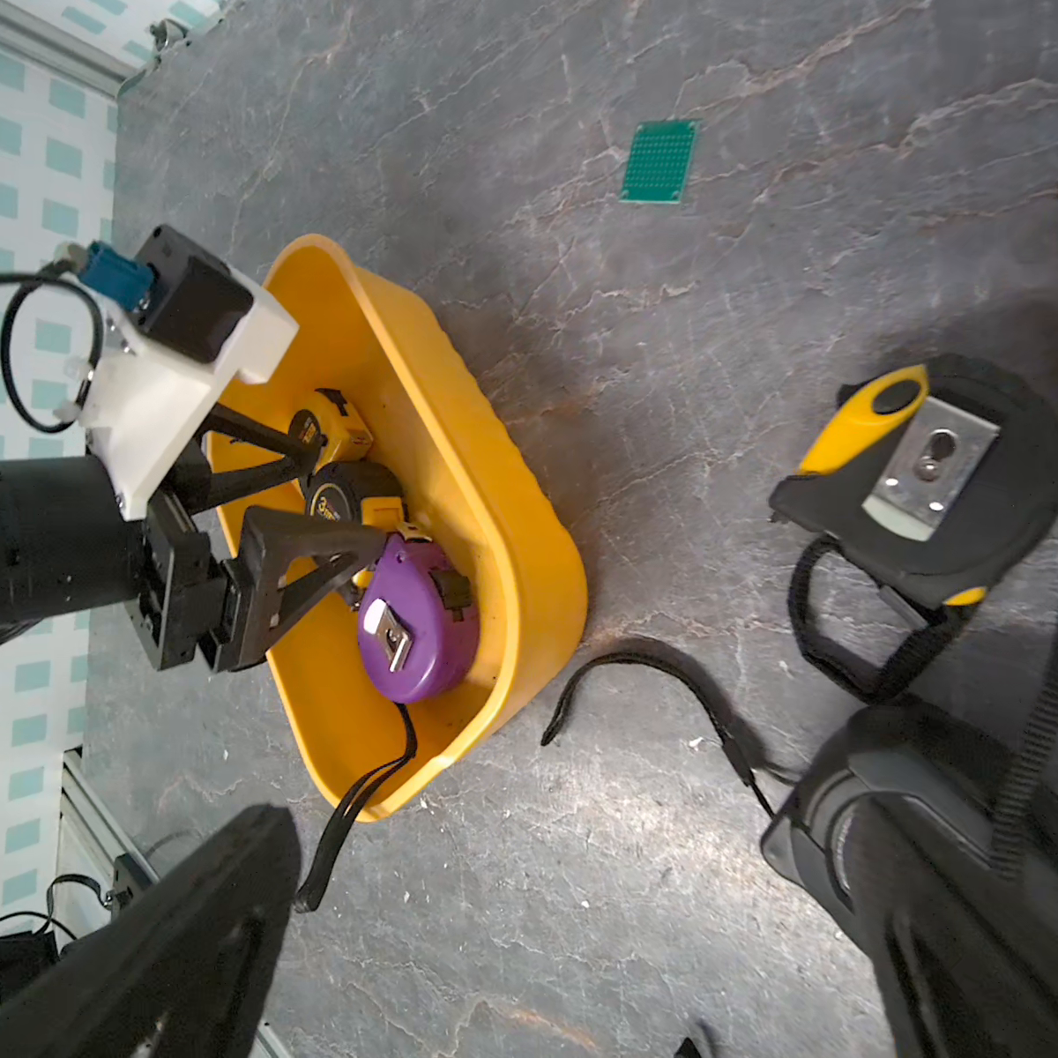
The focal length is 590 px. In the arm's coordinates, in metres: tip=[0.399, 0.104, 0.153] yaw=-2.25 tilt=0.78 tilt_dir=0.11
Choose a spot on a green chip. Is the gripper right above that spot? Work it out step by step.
Green chip: at (657, 170)
Going straight down, the gripper lands at: (805, 685)
Error right in the image ~ -0.054 m
Error up in the image ~ 0.194 m
Image right, in the arm's axes = (cos(yaw), sin(yaw)) = (cos(-2.25), sin(-2.25)) = (-0.628, -0.778)
Image up, in the arm's axes = (-sin(yaw), cos(yaw)) = (0.778, -0.628)
Move = error right * image right + error up * image up = -0.054 * (-0.628, -0.778) + 0.194 * (0.778, -0.628) = (0.185, -0.080) m
Target = tip + move = (0.399, 0.104) + (0.185, -0.080) = (0.584, 0.024) m
Length of the move = sqrt(0.185**2 + (-0.080)**2) = 0.202 m
Lined up (within 0.02 m)? 0.202 >= 0.02, so no
